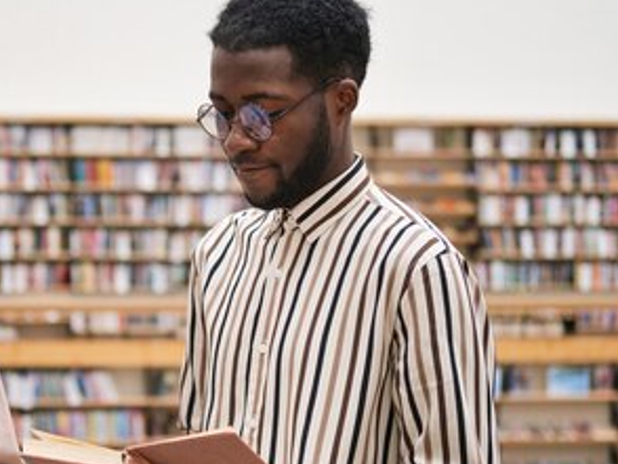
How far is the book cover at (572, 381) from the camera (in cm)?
888.3
